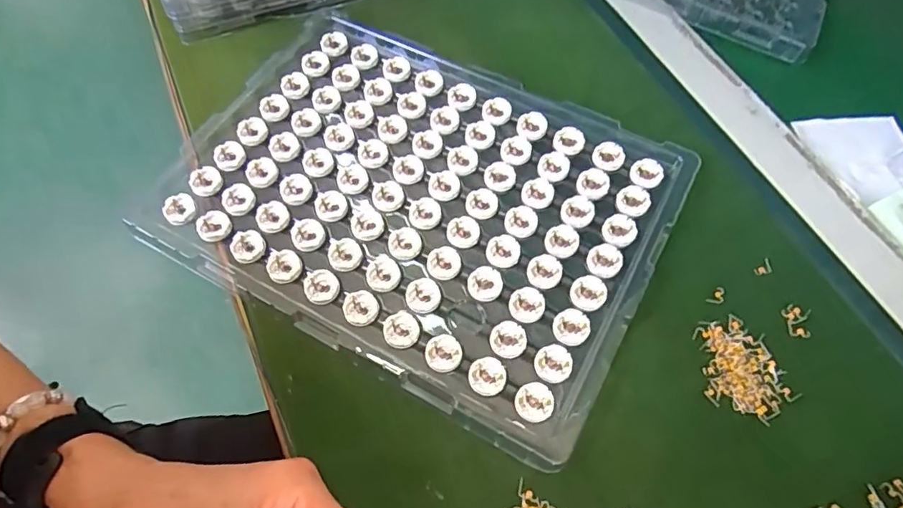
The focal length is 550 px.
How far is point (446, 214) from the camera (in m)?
0.399
